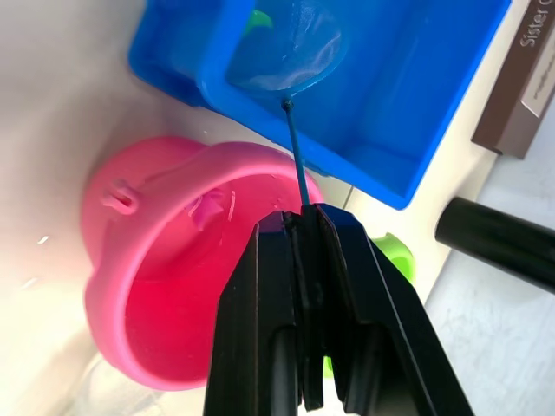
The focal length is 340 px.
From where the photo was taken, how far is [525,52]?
1.446 feet

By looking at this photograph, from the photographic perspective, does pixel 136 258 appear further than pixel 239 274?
Yes

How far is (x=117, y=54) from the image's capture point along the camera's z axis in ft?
0.501

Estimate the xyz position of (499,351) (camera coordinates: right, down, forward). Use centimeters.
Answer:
(34.4, 22.7, 51.9)

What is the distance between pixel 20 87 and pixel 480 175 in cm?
58.2

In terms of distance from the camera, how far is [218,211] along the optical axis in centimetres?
19.9

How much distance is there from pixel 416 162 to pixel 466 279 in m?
0.413

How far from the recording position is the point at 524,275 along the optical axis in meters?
0.454

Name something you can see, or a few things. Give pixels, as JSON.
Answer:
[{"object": "small round pink plastic bucket", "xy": [173, 287]}]

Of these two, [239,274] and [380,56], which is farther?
[380,56]

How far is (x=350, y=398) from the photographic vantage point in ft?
0.209

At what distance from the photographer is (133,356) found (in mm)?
120

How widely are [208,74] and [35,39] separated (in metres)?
0.079

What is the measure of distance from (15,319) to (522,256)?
0.541 metres

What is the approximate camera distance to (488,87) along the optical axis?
452 mm

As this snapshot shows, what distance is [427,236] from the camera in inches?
18.85

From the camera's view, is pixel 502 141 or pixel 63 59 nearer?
pixel 63 59

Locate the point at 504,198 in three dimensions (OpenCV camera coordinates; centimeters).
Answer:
(36.1, -1.0, 53.4)
